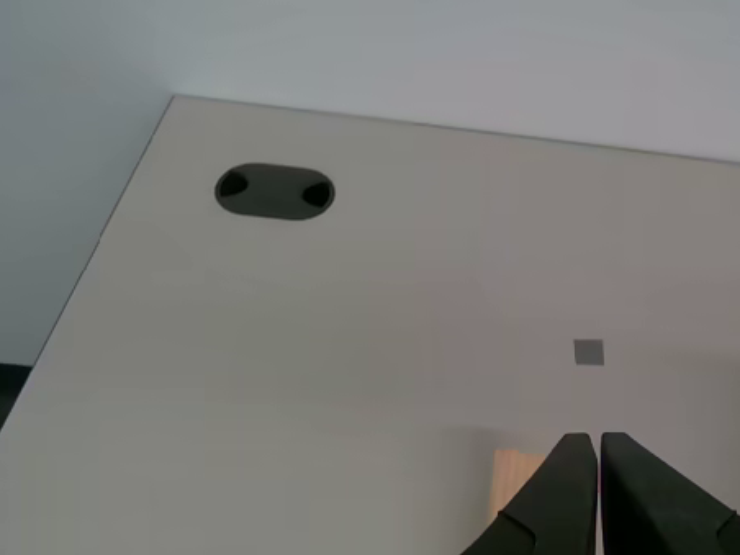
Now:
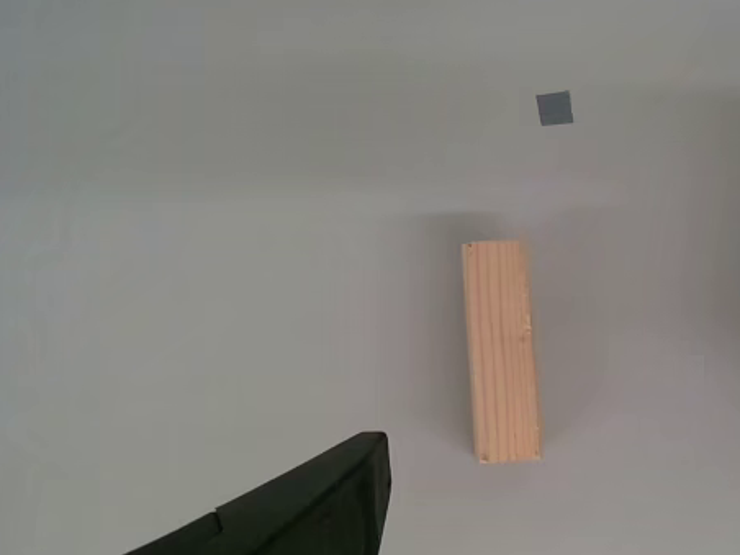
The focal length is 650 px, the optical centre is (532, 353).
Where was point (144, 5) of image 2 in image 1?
[265, 233]
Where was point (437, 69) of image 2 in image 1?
[492, 309]
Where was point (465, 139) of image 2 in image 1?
[508, 367]
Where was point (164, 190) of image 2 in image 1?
[235, 372]
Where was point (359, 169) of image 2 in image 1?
[410, 378]
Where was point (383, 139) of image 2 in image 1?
[436, 357]
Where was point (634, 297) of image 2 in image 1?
hidden
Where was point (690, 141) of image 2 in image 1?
[706, 394]
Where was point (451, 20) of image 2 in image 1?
[509, 274]
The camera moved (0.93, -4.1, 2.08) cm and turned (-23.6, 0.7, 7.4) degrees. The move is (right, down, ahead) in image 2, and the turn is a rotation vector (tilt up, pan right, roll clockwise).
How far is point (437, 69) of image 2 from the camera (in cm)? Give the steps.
Match in image 1: (492, 309)
Lens distortion: small
With the camera's turn undone = (492, 309) rotated by (23.6, -0.7, -7.4) degrees = (454, 23)
Disparity in y = 23 - 69 = -46 px
Pixels from centre = 23 - 353 = -330 px
Depth = (focal length * move down - pixels from centre * move ahead) / disparity = (650 * (-4.1) - (-330) * 2.08) / (-46) = (-2665 - (-686.4)) / (-46) = -1978.6 / (-46) = 43.0 cm
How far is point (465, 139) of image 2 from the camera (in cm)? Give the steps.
Match in image 1: (508, 367)
Lens distortion: small
With the camera's turn undone = (508, 367) rotated by (23.6, -0.7, -7.4) degrees = (481, 90)
Disparity in y = 90 - 139 = -49 px
Pixels from centre = 90 - 353 = -263 px
Depth = (focal length * move down - pixels from centre * move ahead) / disparity = (650 * (-4.1) - (-263) * 2.08) / (-49) = (-2665 - (-547.04)) / (-49) = -2117.96 / (-49) = 43.2 cm
